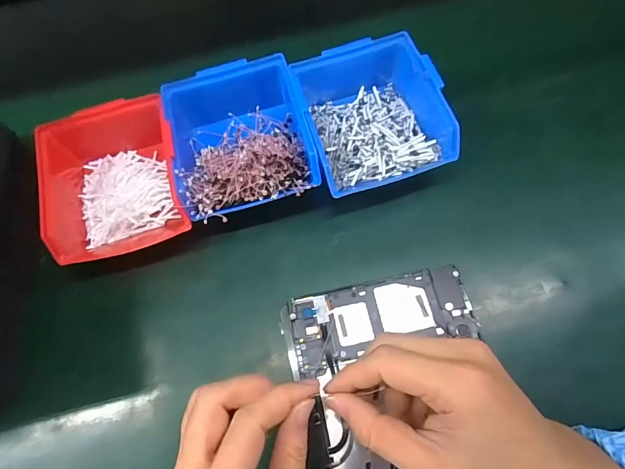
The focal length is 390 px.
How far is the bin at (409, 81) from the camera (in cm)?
37.8
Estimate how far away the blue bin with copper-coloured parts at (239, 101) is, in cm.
37.2
